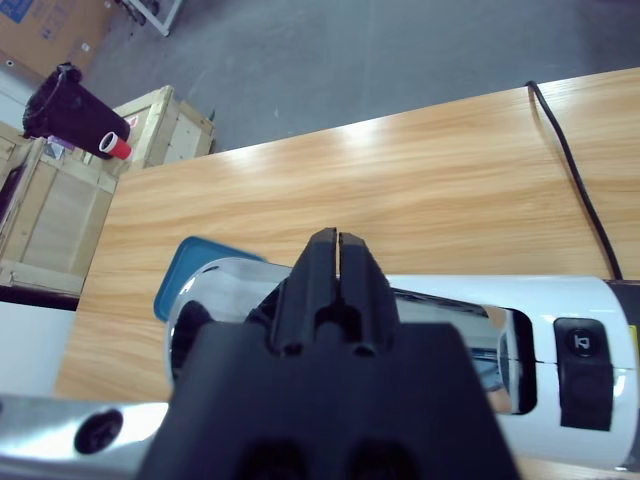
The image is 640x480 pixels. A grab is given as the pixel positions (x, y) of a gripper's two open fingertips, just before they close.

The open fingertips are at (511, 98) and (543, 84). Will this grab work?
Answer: No

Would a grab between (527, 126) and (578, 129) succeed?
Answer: Yes

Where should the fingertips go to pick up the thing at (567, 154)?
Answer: [[542, 133], [567, 125]]

